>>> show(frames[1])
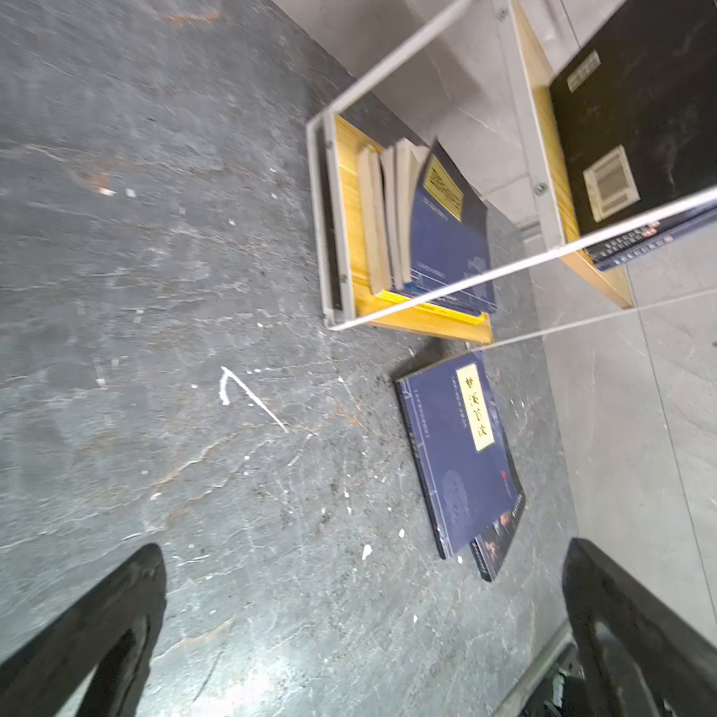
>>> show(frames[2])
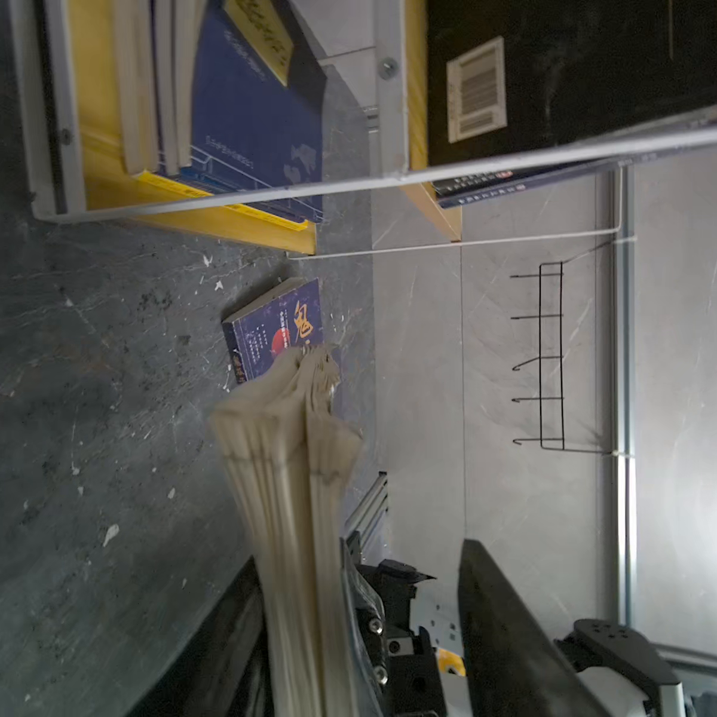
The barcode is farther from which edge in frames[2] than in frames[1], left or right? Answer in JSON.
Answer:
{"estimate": "right"}
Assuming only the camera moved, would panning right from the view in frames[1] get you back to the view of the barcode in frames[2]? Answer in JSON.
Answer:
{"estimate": "yes"}
